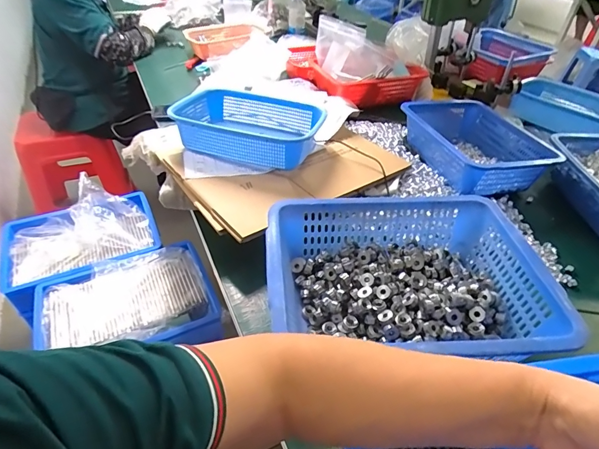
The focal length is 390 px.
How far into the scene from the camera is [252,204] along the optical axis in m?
0.702

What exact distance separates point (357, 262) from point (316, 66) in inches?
30.09

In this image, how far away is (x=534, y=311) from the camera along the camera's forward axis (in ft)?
1.619

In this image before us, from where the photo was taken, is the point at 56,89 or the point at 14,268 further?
the point at 56,89

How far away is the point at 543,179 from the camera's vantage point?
886mm

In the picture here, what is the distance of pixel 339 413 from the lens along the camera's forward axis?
0.968 ft

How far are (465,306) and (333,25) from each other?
33.69 inches

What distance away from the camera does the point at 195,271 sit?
107.2 cm

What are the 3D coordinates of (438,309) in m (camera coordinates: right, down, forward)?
(0.181, 0.111, 0.501)

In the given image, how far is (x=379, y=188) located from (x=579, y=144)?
18.07 inches

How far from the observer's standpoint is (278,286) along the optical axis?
0.453 meters

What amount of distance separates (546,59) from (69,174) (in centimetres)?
218.4

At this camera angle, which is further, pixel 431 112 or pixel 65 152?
pixel 65 152

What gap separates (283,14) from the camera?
1486mm

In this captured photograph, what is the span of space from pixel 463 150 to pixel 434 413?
0.762m

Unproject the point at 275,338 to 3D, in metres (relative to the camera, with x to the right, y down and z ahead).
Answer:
(-0.020, 0.097, 0.326)

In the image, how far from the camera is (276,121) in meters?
0.874

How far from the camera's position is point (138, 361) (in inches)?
9.60

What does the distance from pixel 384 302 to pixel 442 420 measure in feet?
0.769

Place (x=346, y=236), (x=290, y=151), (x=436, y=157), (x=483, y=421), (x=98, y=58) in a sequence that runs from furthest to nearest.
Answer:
1. (x=98, y=58)
2. (x=436, y=157)
3. (x=290, y=151)
4. (x=346, y=236)
5. (x=483, y=421)

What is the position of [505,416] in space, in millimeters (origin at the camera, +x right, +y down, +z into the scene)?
(155, 145, 288)

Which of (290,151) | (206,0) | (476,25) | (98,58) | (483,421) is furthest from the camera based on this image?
(206,0)

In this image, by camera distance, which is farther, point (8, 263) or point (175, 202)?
point (8, 263)
